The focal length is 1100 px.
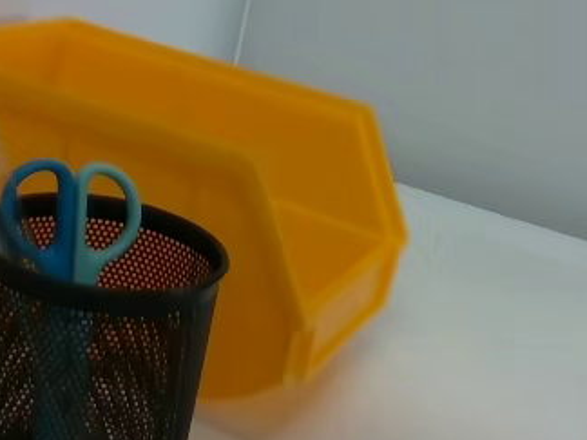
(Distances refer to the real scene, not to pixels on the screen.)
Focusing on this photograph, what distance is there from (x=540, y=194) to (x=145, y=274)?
1.819 ft

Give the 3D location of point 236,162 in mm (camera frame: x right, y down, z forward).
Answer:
(-22, -23, 429)

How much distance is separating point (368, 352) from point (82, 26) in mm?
237

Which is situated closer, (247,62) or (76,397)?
(76,397)

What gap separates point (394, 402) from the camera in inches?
20.58

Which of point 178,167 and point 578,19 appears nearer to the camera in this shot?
point 178,167

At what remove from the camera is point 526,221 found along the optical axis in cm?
90.1

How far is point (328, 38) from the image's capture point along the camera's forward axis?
920 millimetres

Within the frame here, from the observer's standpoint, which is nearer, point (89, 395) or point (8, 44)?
point (89, 395)

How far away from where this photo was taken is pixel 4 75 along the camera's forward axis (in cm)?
46.2

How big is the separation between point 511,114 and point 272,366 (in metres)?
0.490

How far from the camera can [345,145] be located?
555mm

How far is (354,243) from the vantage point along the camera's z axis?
55.6cm

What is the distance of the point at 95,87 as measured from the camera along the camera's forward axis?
1.982ft

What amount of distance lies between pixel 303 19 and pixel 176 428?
61.2 cm

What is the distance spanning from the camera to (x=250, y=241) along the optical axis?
1.434ft

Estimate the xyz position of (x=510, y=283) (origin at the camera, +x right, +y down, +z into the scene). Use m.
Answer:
(0.138, 0.041, 0.712)
